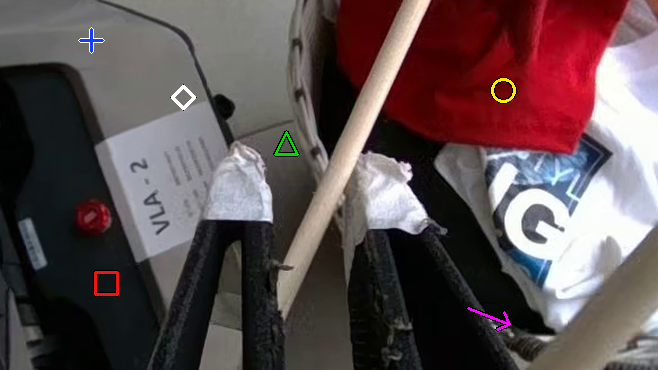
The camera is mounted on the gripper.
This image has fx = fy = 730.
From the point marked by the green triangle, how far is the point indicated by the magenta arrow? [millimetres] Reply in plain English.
Somewhere around 401 millimeters.
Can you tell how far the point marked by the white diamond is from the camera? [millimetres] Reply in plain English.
About 584 millimeters from the camera.
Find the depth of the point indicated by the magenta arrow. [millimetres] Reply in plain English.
Looks like 500 millimeters.
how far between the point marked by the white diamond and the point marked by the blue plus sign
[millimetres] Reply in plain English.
The distance is about 89 millimeters.
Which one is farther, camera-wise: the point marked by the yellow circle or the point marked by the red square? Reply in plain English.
The point marked by the red square, I'd say.
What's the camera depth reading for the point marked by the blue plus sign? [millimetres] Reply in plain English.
Looks like 578 millimeters.
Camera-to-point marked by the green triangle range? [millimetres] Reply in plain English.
Estimated at 835 millimeters.
